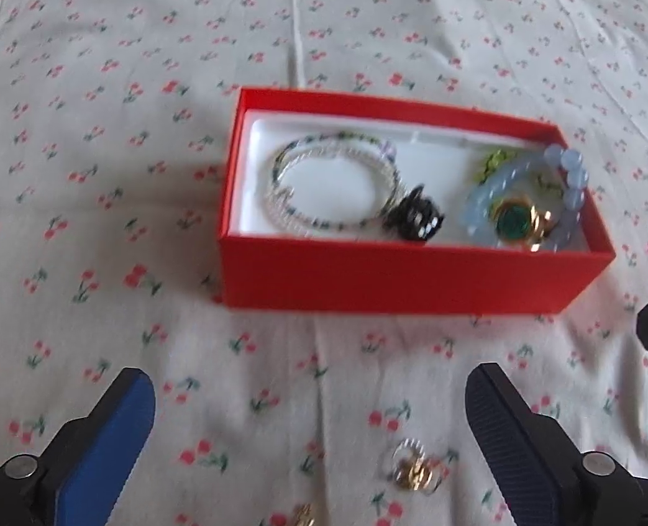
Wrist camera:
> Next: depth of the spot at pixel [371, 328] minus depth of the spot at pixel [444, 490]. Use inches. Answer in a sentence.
The spot at pixel [371, 328] is farther by 1.6 inches.
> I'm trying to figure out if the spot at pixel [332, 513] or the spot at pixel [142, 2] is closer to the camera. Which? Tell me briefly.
the spot at pixel [332, 513]
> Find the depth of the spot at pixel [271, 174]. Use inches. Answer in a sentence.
It's 8.3 inches away.
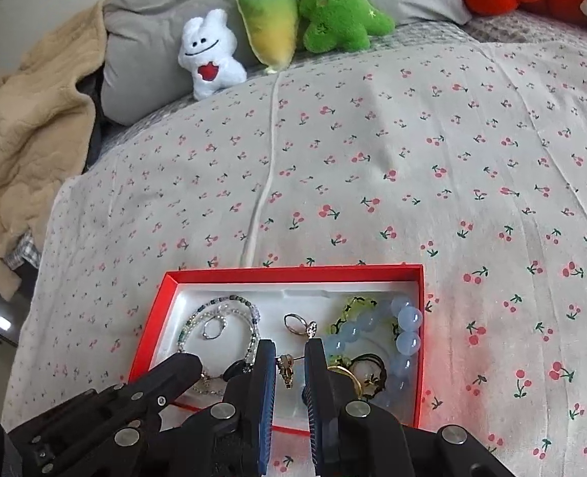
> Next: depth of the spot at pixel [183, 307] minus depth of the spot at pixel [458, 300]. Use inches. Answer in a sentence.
The spot at pixel [183, 307] is farther by 1.4 inches.
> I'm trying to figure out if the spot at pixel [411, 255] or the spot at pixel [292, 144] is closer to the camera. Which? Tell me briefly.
the spot at pixel [411, 255]
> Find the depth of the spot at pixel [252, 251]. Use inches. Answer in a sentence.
It's 11.1 inches away.
